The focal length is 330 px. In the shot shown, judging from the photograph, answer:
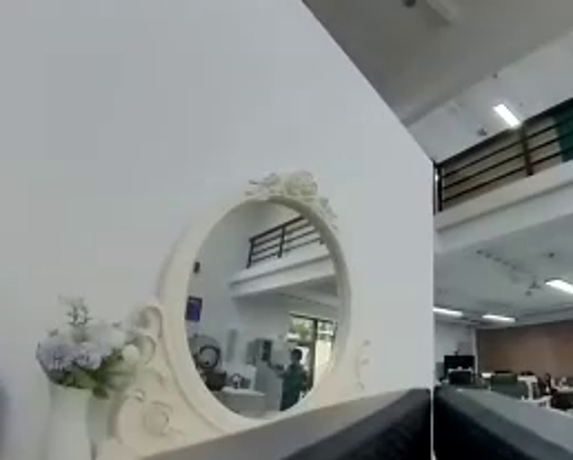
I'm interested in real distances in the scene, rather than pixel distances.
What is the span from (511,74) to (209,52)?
481.3 centimetres

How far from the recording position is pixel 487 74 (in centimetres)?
380.1

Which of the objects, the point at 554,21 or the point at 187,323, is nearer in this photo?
the point at 187,323

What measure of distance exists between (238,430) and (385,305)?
0.585m

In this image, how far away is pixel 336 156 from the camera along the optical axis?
3.737 ft

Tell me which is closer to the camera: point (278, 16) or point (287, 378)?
point (287, 378)

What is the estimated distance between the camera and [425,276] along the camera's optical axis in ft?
3.994

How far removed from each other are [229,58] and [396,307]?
3.174 ft

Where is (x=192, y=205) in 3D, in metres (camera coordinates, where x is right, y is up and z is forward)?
(-0.227, 0.057, 0.852)

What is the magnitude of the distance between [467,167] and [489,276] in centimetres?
180.2

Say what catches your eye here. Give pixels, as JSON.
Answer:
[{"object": "oval mirror", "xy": [265, 296]}]

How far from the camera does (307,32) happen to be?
4.127 ft

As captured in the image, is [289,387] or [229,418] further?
[289,387]

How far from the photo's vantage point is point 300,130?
1.090 metres

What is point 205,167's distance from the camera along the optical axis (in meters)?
0.894

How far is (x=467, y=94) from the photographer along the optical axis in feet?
14.851

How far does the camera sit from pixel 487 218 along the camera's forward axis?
290.6 cm

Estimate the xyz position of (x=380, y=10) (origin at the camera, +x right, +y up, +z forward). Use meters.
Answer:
(1.085, 3.066, 4.059)
